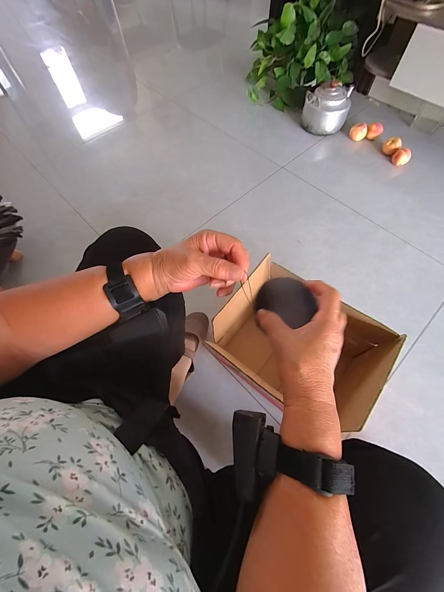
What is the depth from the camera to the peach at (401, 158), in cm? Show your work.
Opposite edges: (390, 158), (411, 158)
Real size across the line of sight ≈ 9.0 cm
Size in pixels = 411 - 390 = 21 px
Focal length ≈ 250 px
Depth = focal length * real size / size in pixels = 250 * 9.0 / 21 = 107.1 cm
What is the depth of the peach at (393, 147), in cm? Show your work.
Opposite edges: (382, 153), (400, 138)
Real size across the line of sight ≈ 10.4 cm
Size in pixels = sqrt((400 - 382)^2 + (153 - 138)^2) = 23 px
Depth = focal length * real size / size in pixels = 250 * 10.4 / 23 = 113.0 cm
